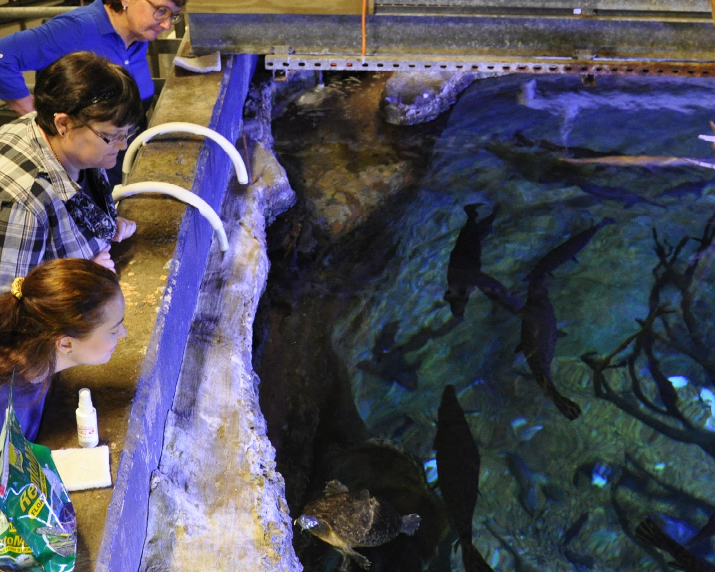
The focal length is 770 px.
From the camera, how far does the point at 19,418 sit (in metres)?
2.22

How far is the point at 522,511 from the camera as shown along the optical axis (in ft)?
12.2

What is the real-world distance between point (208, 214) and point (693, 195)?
12.6 feet

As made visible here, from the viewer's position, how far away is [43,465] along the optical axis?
6.42 ft

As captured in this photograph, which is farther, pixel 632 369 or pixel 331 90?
pixel 331 90

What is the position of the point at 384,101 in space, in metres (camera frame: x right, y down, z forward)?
(0.24, -1.62, 6.80)

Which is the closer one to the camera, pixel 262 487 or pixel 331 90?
pixel 262 487

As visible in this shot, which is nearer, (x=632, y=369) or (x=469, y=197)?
(x=632, y=369)

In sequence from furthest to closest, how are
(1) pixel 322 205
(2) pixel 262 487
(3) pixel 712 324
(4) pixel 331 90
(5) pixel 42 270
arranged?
(4) pixel 331 90 > (1) pixel 322 205 > (3) pixel 712 324 > (2) pixel 262 487 > (5) pixel 42 270

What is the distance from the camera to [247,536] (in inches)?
118

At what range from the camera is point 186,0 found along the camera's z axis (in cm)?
352

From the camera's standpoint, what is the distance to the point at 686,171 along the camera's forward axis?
6.01m

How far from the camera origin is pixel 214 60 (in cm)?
510

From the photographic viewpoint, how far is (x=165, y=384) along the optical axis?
3207 millimetres

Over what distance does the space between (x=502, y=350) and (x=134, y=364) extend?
94.9 inches

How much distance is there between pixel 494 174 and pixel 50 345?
4433 millimetres

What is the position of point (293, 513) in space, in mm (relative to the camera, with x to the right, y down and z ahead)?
(-297, 1050, 3577)

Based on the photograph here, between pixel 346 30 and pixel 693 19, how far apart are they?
2414mm

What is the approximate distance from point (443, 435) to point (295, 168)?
2730 millimetres

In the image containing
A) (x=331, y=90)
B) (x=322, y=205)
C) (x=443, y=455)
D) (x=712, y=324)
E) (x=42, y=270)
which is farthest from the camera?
(x=331, y=90)

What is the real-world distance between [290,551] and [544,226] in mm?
3231

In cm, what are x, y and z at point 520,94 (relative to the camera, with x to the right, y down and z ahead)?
(148, -174, 706)

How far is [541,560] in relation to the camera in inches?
139
